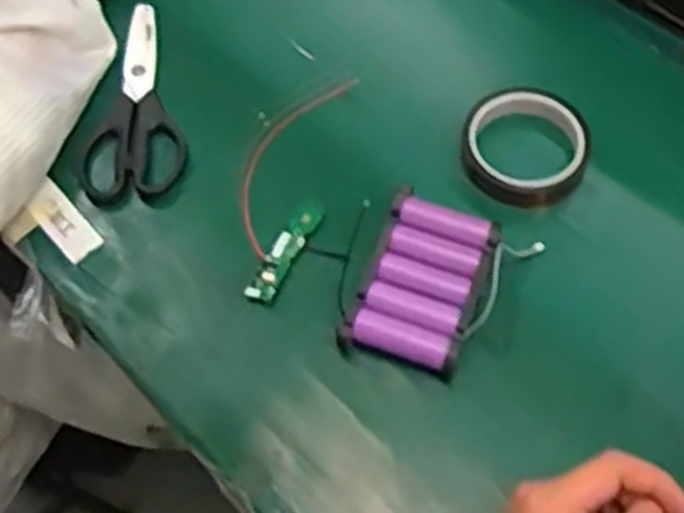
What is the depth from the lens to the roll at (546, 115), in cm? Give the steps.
Edge pixels: (459, 148), (591, 148)
True span parallel to the image plane ≈ 9.7 cm
Span in the image = 591 - 459 = 132 px
Focal length ≈ 880 px
Depth = focal length * true span / span in the image = 880 * 9.7 / 132 = 64.7 cm
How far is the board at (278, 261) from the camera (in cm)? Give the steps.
Edge pixels: (313, 205), (253, 303)
True span parallel to the image plane ≈ 7.9 cm
Span in the image = sqrt((313 - 253)^2 + (303 - 205)^2) = 115 px
Depth = focal length * true span / span in the image = 880 * 7.9 / 115 = 60.5 cm
